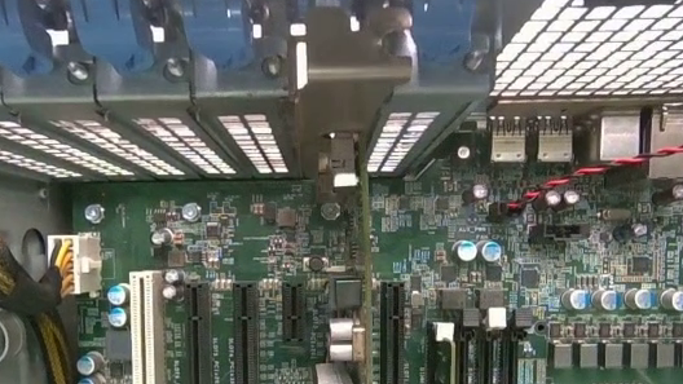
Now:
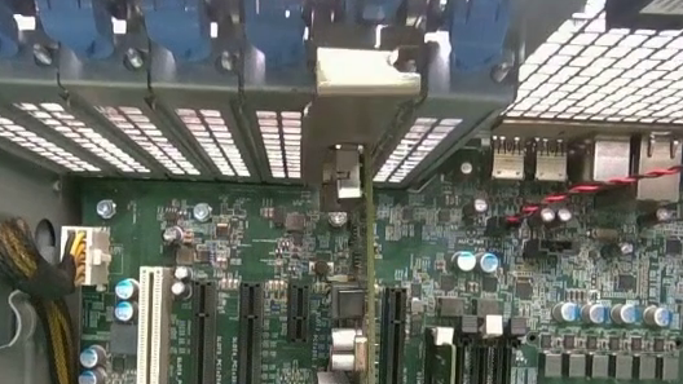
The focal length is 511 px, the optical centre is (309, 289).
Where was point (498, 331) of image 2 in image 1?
[502, 324]
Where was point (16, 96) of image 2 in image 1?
out of view
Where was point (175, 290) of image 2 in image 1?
[166, 294]
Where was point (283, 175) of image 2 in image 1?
[270, 170]
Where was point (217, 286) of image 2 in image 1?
[211, 287]
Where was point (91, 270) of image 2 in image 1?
[80, 279]
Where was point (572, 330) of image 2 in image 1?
[583, 318]
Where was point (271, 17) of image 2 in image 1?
[211, 19]
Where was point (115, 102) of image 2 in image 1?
[68, 117]
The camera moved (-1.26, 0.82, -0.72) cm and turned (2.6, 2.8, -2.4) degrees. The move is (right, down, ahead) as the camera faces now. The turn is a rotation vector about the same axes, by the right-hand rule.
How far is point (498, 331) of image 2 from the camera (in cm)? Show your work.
Match in image 1: (502, 324)
Lens distortion: small
Without the rotation = (502, 324) rotated by (-2.6, -2.8, 2.4) degrees = (473, 354)
Shift in x = 473 - 498 = -25 px
Pixels from centre = 473 - 309 = 164 px
Depth = (focal length * move right - pixels from centre * move ahead) / shift = (511 * (-1.26) - 164 * (-0.72)) / (-25) = (-643.86 - (-118.08)) / (-25) = -525.78 / (-25) = 21.0 cm
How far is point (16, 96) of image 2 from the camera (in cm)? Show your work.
Match in image 1: out of view, so can't triangulate
Depth by eye ~ 12.0 cm
